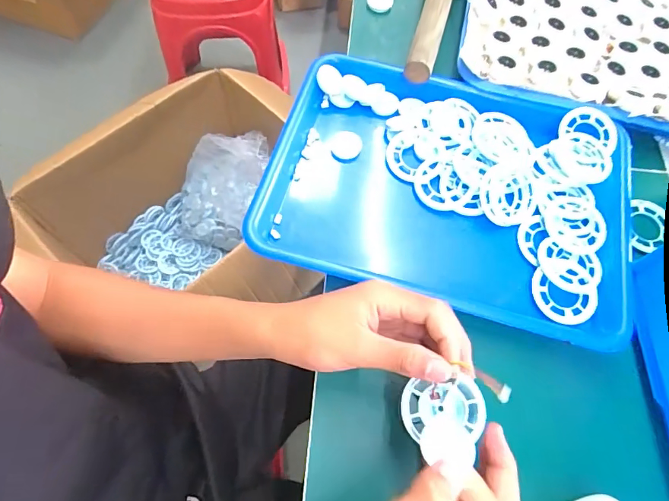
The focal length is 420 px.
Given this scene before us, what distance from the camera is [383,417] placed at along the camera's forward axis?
13.53 inches

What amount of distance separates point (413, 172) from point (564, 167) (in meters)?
0.15

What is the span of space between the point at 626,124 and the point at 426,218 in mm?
241

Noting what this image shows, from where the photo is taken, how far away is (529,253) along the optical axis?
39.1 centimetres

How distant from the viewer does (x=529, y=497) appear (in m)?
0.33

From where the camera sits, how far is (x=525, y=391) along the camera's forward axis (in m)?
0.36

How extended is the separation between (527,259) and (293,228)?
217mm

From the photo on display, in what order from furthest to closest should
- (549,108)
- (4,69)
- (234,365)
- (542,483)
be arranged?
(4,69) > (234,365) > (549,108) > (542,483)

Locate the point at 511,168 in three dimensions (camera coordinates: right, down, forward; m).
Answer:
(0.171, -0.079, 0.411)

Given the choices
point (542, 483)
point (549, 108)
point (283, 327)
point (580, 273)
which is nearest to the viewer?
point (283, 327)

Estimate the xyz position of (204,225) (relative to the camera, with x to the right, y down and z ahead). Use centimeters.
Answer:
(-30.8, -5.9, 101.0)

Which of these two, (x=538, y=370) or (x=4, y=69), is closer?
(x=538, y=370)

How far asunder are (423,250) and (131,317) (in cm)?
25.2

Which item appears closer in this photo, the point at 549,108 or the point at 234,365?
the point at 549,108

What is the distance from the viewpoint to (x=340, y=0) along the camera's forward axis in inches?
59.28

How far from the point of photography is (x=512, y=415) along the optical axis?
35.7 centimetres

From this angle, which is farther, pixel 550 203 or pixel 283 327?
pixel 550 203

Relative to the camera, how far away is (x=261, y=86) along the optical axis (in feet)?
3.20

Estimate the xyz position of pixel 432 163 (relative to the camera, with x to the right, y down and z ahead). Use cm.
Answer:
(9.7, -8.6, 42.1)

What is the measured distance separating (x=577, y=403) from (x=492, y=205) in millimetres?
183

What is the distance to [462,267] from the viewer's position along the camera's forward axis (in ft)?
1.24

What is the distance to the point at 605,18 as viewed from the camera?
1.631 feet

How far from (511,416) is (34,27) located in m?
1.90
